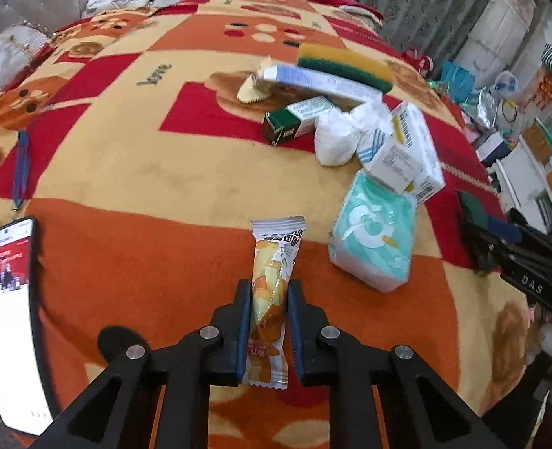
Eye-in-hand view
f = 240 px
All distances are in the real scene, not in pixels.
Determine the distance from point [456, 314] to point [194, 99]. No need to be exact. Best guess: 30cm.
Does the photo show a crumpled white tissue? True or false? True.
Could you work out the distance between point [265, 238] and point [135, 162]? No need to be exact. That's roughly 12cm.
I'd like the distance from the camera to the yellow-green sponge. No need to be exact. It's roughly 18cm from the lens.
Where in the image can you see a teal tissue pack? [373, 234]
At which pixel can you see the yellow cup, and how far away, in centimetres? I don't see a yellow cup.
